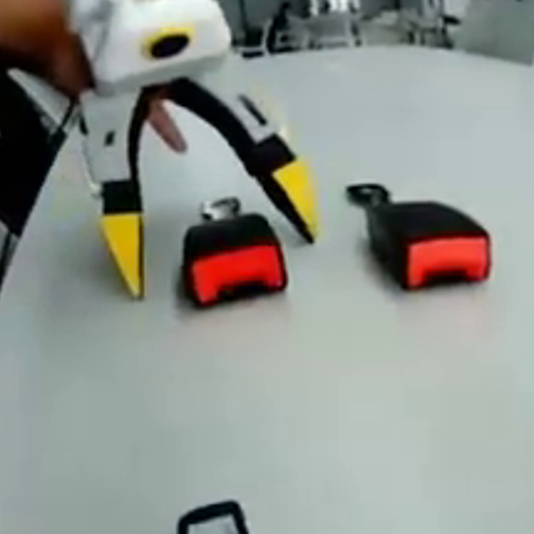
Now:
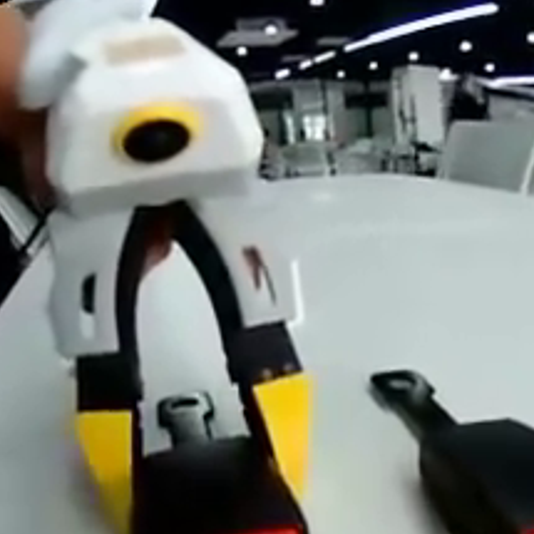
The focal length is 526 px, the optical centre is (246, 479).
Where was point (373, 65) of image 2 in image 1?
out of view
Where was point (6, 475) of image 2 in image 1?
[86, 262]
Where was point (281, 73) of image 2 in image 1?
out of view
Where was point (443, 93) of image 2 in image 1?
out of view
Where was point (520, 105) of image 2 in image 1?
out of view
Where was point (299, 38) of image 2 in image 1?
out of view
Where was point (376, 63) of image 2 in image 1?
out of view
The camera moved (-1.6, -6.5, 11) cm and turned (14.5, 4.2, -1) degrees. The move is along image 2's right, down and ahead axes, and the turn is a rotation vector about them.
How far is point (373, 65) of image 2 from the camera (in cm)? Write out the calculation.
Match in image 1: out of view, so can't triangulate
Depth by eye ≈ 482.2 cm
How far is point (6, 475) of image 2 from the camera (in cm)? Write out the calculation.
Match in image 1: (86, 262)
Lens distortion: too large to triangulate
Depth by eye ≈ 24.0 cm
